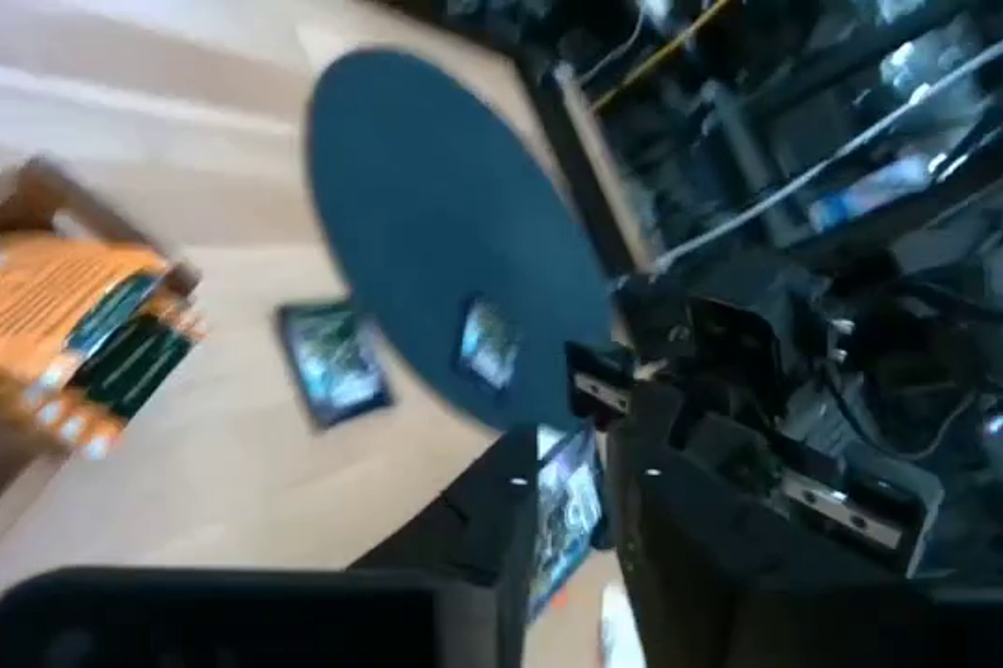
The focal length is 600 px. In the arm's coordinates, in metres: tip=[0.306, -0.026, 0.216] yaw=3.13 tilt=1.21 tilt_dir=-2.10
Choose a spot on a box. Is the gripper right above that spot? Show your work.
Box: at (36, 305)
Where the gripper would land: (54, 596)
Error right in the image ≈ -0.057 m
Error up in the image ≈ 0.074 m
Image right, in the arm's axes = (cos(yaw), sin(yaw)) = (cos(3.13), sin(3.13)) = (-1.000, 0.012)
Image up, in the arm's axes = (-sin(yaw), cos(yaw)) = (-0.012, -1.000)
Move = error right * image right + error up * image up = -0.057 * (-1.000, 0.012) + 0.074 * (-0.012, -1.000) = (0.056, -0.075) m
Goal = tip + move = (0.306, -0.026) + (0.056, -0.075) = (0.362, -0.101) m
Distance to move = sqrt(0.056^2 + (-0.075)^2) = 0.094 m
Lined up (within 0.02 m)? 0.094 >= 0.02, so no
